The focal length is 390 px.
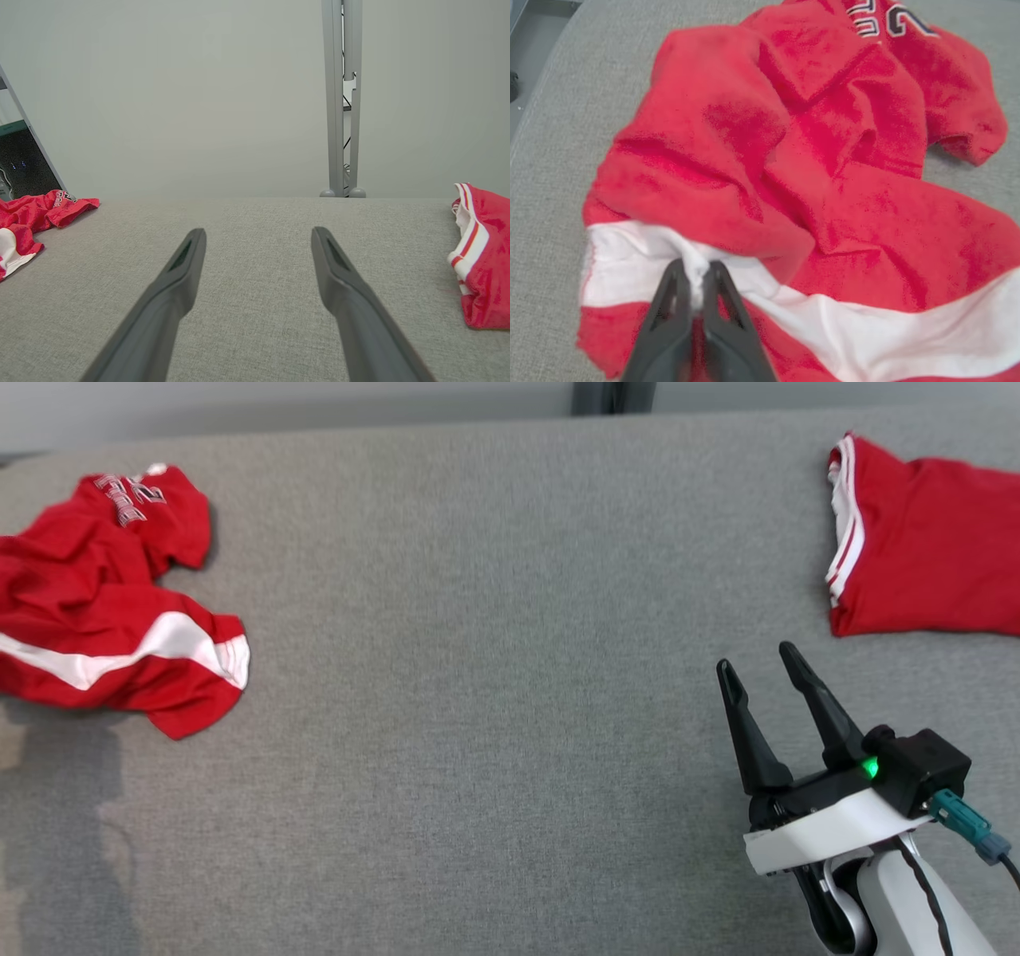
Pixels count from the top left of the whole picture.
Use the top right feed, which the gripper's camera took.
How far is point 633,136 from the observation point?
0.124 metres

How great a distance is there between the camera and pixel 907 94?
0.189 meters

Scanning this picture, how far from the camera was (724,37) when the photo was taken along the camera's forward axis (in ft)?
0.503

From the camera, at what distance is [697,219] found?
4.66 inches

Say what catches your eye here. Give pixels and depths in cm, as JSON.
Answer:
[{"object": "garment", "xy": [816, 200], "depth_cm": 16.0}]

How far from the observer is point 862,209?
18.1 centimetres

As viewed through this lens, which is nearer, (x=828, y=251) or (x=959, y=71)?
(x=828, y=251)

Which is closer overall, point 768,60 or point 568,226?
point 768,60

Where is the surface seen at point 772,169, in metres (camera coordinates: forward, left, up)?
(0.151, -0.003, 0.008)

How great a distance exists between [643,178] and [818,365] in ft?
0.293

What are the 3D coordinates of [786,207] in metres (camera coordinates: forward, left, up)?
(0.156, -0.008, -0.007)

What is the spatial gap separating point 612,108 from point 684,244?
15.6 cm

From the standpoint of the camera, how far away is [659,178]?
12.2 centimetres

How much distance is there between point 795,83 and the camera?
0.587 feet

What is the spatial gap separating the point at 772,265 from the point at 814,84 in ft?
0.288

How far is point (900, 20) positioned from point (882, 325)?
0.505 ft

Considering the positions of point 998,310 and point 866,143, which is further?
point 866,143

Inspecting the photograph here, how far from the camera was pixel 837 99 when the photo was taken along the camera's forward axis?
188 mm
